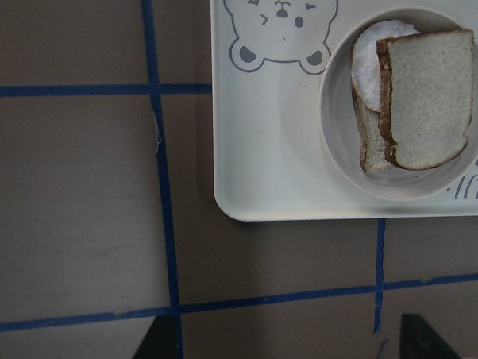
How much do I need to move up or down, in my own frame, to center the gripper on the bread @ [425, 67] in cm? Just the number. Use signs: + is up. Answer: +15.8
From the wrist camera, does the bread @ [425, 67] show up left or right of the gripper? Answer: right
What's the remaining forward stroke to the bread @ [425, 67] in cm? Just the number. Answer: 22.1
